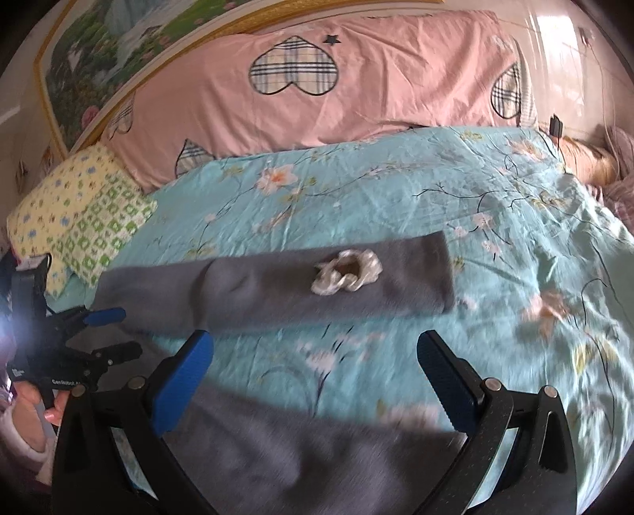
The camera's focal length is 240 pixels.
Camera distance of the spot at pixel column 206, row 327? 256 mm.
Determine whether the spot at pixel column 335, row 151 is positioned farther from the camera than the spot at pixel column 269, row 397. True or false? True.
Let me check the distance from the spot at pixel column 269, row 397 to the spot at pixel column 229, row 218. 378 mm.
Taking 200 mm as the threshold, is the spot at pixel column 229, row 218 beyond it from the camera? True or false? True.
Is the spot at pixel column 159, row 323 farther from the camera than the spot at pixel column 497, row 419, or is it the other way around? The spot at pixel column 159, row 323.
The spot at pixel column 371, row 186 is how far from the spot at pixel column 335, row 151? 203 mm.
